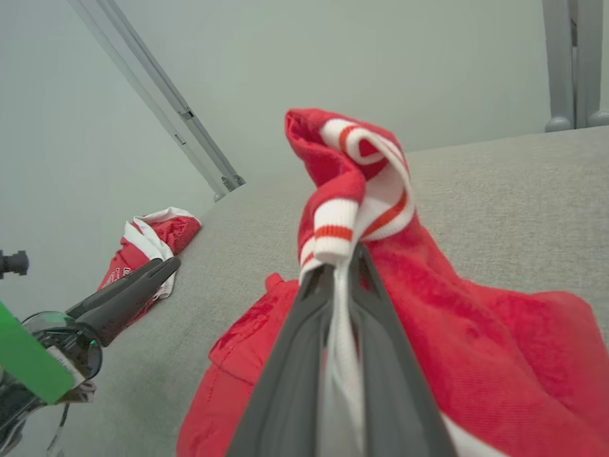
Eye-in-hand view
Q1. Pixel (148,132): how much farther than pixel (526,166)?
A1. 641 millimetres

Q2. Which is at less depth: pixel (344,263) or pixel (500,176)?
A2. Pixel (344,263)

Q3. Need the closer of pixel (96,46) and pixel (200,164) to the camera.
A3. Pixel (96,46)

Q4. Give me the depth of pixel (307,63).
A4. 713 millimetres

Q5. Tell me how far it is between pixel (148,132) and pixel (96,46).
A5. 238 millimetres

